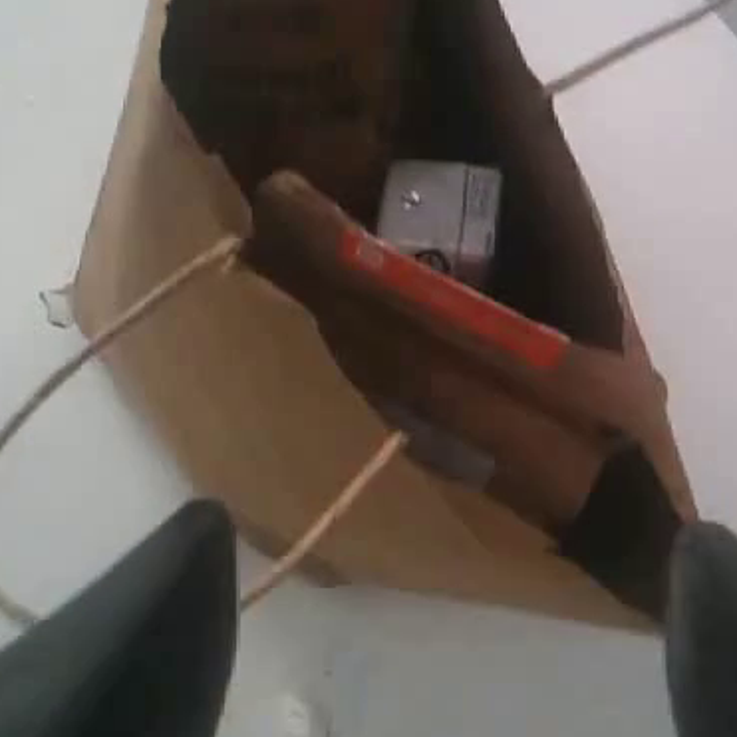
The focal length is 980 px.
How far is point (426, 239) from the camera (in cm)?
34.4
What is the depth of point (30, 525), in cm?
44.8
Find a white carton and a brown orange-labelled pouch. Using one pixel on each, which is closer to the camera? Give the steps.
White carton: pixel (442, 217), depth: about 34.8 cm
Brown orange-labelled pouch: pixel (453, 304), depth: about 25.8 cm
Comparison: 25.8 < 34.8
Answer: brown orange-labelled pouch
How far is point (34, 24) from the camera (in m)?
0.542
